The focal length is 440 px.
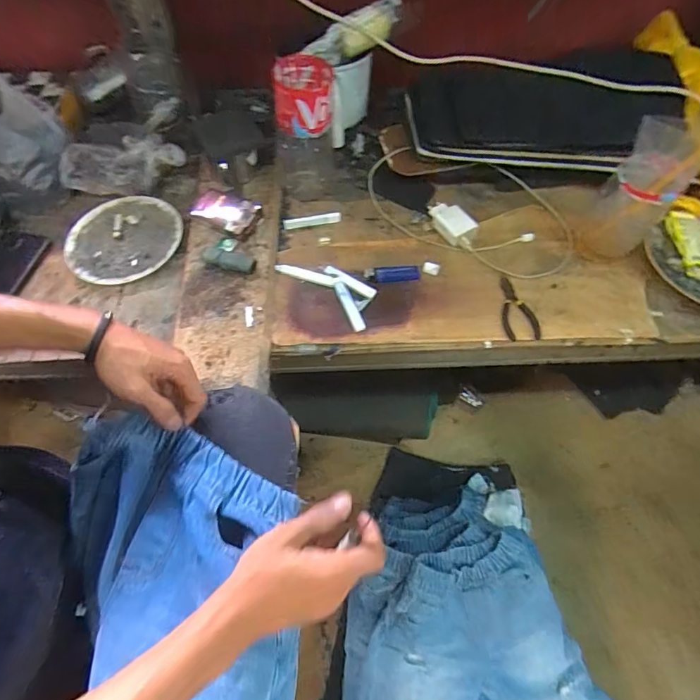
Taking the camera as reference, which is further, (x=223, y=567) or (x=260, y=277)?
(x=260, y=277)

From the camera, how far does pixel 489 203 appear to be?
2.530 feet

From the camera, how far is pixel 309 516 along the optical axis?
1.272 feet

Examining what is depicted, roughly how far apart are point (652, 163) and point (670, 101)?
0.281 metres

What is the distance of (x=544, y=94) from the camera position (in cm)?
77.7

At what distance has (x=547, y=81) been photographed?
0.757m

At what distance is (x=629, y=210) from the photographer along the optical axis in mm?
610

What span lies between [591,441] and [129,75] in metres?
1.455

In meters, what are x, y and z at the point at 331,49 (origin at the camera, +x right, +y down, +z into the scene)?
(-0.031, -0.491, 0.706)

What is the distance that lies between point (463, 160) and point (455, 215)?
0.097 meters

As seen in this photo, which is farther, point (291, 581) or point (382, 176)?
point (382, 176)

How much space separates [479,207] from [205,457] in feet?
1.998

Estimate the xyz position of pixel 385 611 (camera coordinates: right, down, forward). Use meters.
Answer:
(0.067, 0.499, 0.865)

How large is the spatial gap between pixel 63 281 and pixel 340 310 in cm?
42.8

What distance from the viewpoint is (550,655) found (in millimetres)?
923

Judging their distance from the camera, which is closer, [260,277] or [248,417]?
[248,417]

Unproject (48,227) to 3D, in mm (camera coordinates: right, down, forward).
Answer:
(-488, -199, 695)

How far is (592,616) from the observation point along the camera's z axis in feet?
3.847

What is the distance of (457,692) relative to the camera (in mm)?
871

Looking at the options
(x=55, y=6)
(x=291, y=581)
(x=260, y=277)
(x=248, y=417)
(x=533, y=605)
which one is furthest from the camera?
(x=533, y=605)

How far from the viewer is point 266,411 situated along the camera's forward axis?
0.532 m

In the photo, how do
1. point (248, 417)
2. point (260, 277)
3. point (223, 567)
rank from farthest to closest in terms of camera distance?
1. point (260, 277)
2. point (248, 417)
3. point (223, 567)

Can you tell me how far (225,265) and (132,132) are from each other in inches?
11.93
